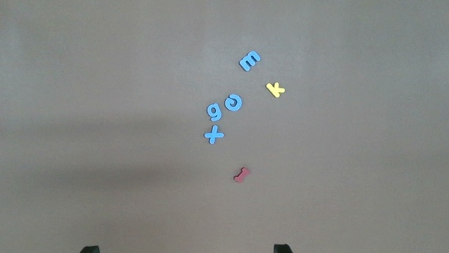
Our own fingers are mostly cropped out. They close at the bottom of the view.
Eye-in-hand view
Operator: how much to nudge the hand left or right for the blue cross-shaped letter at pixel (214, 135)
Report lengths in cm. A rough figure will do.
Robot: 3 cm right
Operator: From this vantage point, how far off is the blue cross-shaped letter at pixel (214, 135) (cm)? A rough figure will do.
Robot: 58 cm
